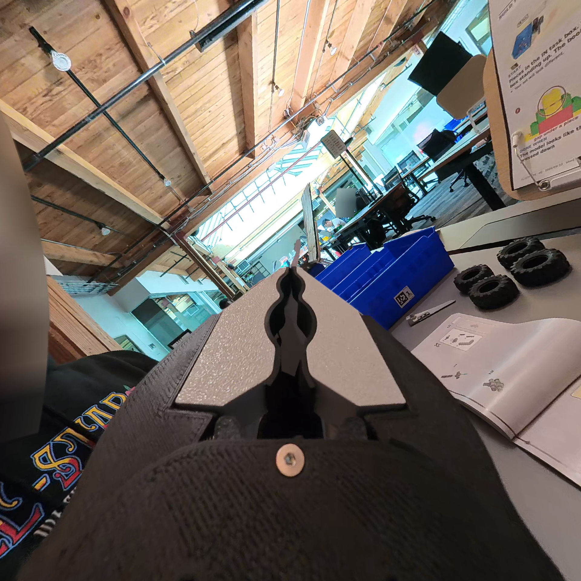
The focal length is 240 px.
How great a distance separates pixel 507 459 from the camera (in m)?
0.207

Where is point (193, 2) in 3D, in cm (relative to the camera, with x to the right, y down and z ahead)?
(-92.9, -277.0, 234.2)

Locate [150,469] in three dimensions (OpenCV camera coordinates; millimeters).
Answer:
(-28, 35, 48)

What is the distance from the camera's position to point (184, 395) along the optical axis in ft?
0.216

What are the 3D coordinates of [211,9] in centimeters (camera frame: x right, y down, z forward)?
(-81.2, -288.3, 250.1)

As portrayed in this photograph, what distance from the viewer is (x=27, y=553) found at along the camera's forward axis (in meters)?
0.172

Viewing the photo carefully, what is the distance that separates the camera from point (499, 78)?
350 mm

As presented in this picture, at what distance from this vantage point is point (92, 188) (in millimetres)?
3259

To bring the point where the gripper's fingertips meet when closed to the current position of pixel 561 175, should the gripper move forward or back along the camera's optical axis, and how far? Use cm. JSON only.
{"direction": "forward", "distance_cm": 14.5}

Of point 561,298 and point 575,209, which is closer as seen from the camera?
point 561,298

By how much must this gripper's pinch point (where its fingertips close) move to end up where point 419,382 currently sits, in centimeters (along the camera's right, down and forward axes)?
(3.7, 4.1, -8.3)

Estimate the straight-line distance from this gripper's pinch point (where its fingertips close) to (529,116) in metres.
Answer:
0.425

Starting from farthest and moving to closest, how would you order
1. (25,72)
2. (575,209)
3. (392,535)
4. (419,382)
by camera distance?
(25,72) → (575,209) → (419,382) → (392,535)

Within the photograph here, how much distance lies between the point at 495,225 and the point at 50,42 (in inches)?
126.88

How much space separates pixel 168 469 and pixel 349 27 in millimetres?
6548

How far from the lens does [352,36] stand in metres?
4.454

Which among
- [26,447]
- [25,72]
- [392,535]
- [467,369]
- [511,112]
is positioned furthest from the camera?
[25,72]

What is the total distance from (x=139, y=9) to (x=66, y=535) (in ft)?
11.308

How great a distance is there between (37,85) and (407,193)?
13.787 feet

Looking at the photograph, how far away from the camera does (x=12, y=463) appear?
20.5cm

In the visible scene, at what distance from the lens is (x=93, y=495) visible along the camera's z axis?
4.8cm

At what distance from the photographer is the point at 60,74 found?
2084mm

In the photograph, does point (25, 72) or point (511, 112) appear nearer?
point (511, 112)

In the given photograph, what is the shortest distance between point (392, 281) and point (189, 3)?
3.478m

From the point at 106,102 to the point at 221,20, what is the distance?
1.269m

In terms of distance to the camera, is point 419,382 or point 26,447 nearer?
point 419,382

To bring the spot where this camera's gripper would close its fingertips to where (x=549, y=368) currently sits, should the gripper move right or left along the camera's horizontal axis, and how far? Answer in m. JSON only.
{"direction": "right", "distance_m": 0.233}
